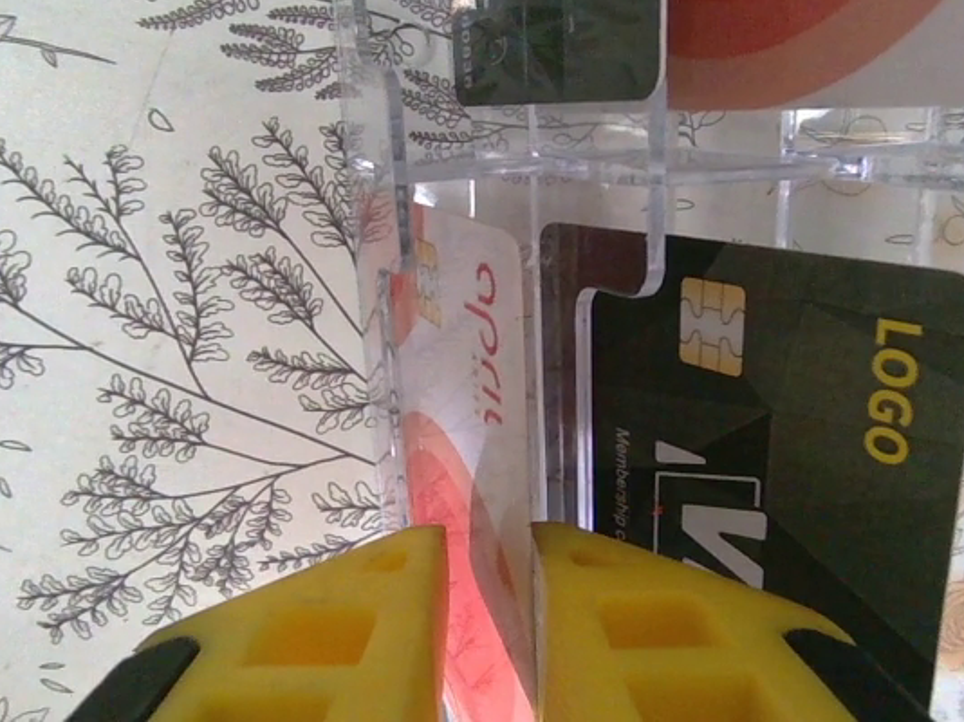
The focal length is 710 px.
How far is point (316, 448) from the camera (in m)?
0.129
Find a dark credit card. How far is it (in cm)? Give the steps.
Position in the image: (782, 398)
Endpoints: (593, 442), (956, 491)
Size in the image = sqrt((956 - 593)^2 + (491 - 442)^2) = 366 px
Actual size: about 4.4 cm
Depth = focal length * actual size / size in the image = 710 * 4.4 / 366 = 8.5 cm
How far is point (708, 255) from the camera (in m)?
0.082
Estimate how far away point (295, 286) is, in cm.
12.1
